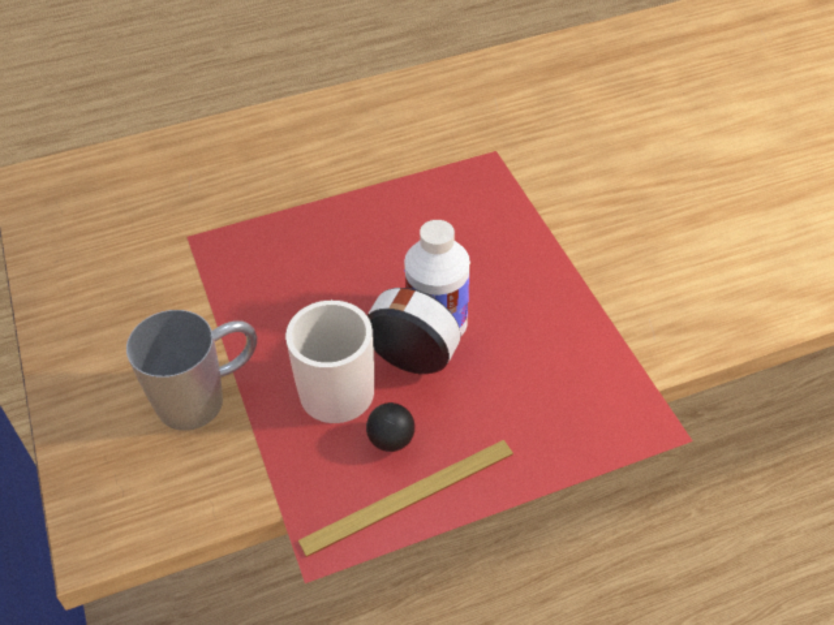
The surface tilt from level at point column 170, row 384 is 88 deg.
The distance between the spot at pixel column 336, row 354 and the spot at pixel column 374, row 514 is 0.164 m.
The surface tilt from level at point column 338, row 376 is 89 deg.
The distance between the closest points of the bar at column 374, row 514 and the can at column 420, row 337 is 0.083 m.
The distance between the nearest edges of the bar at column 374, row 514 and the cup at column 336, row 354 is 0.086 m.
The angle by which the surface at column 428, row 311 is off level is 24 deg.
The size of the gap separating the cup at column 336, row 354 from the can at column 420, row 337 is 0.009 m.
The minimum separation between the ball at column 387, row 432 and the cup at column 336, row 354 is 0.017 m.
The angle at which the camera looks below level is 50 deg.
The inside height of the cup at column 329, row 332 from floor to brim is 0.083 m.
